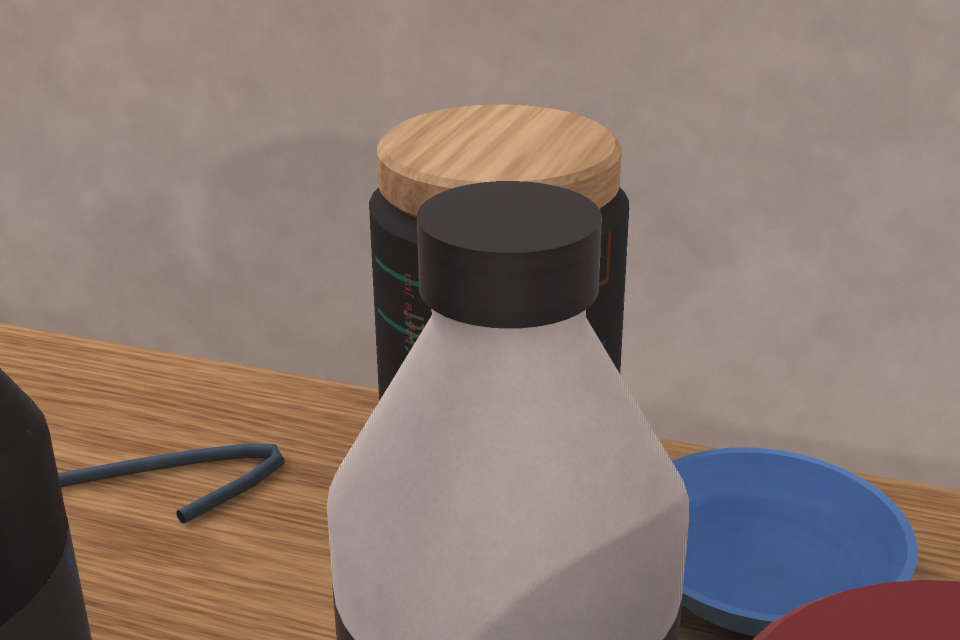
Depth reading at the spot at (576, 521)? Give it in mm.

197

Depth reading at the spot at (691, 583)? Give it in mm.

387

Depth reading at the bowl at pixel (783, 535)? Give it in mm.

408

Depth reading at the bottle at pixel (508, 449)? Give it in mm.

195

